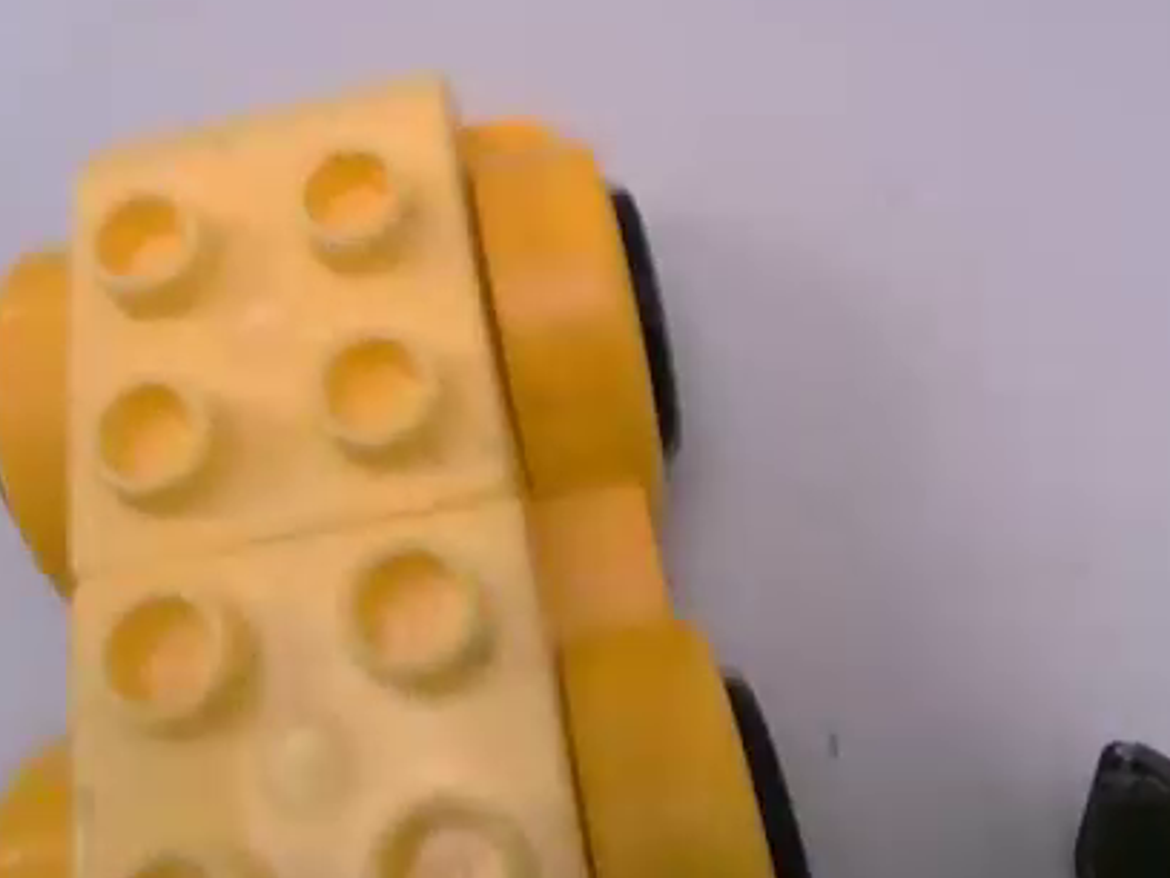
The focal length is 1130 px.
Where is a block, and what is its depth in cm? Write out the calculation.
Position in the image: (336, 870)
Edges: (79, 792), (572, 788)
Size in pixels = sqrt((572 - 79)^2 + (792 - 788)^2) = 493 px
Real size ≈ 3.2 cm
Depth = focal length * real size / size in pixels = 1130 * 3.2 / 493 = 7.3 cm
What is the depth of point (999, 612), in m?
0.108
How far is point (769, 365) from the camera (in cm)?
12.1
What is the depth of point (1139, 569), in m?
0.108
